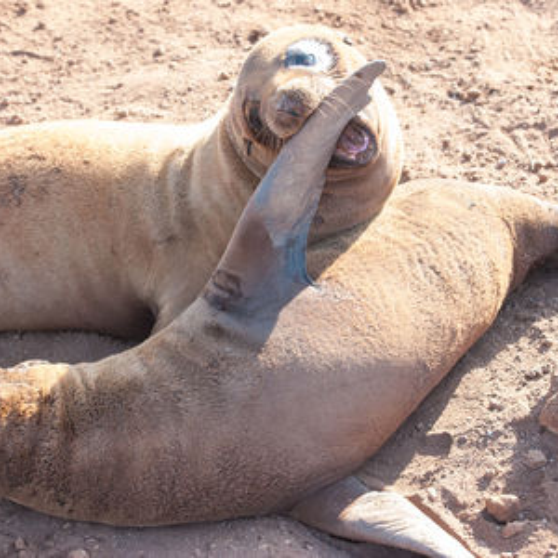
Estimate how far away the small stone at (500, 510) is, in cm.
406.6
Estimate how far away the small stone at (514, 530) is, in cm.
401.2
